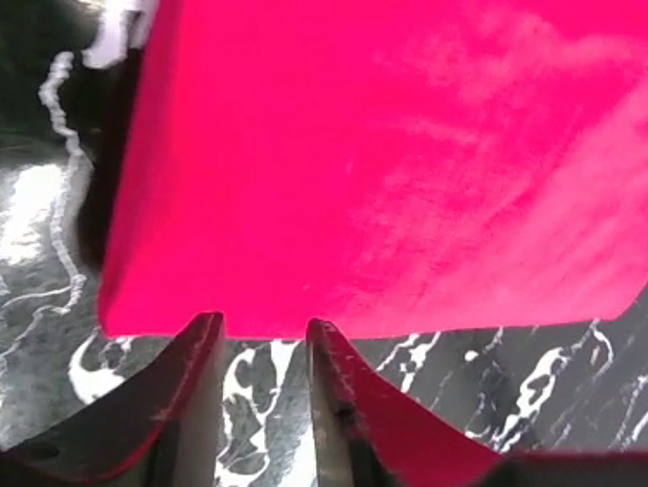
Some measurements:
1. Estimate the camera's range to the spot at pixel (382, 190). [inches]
Depth: 7.6 inches.
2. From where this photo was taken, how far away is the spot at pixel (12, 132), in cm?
Maybe 15.5 centimeters.
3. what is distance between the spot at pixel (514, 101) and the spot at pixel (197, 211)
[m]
It comes to 0.100 meters.
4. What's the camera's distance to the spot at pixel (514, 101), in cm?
20.3 centimeters from the camera.
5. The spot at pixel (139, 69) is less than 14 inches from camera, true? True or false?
True.
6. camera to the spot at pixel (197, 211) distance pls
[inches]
6.5 inches from the camera.
